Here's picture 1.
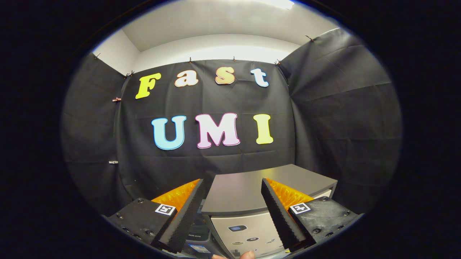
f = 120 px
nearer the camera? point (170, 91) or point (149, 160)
point (149, 160)
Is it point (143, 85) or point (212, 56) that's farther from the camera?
point (212, 56)
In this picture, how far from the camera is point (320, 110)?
28.1 in
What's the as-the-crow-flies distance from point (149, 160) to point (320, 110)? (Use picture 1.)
52.2 in
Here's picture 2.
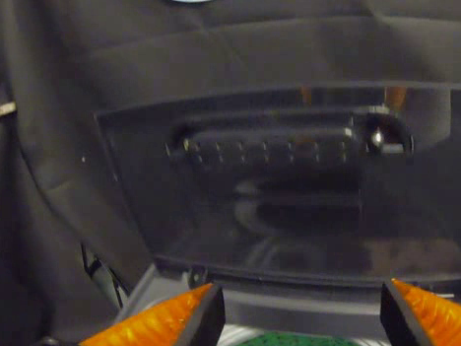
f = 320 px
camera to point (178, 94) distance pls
26.1 in
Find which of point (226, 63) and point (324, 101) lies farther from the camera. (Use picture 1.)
point (226, 63)
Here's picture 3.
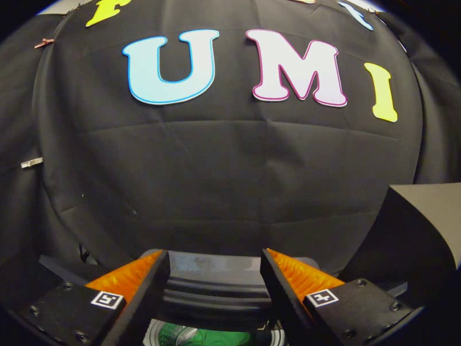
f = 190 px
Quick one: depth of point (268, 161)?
17.3 in
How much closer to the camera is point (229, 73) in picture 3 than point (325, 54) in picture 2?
6.5 in
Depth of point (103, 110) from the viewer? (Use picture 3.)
15.0 in
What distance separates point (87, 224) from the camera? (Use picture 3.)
19.3 in
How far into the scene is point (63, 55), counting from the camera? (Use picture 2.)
27.7 in
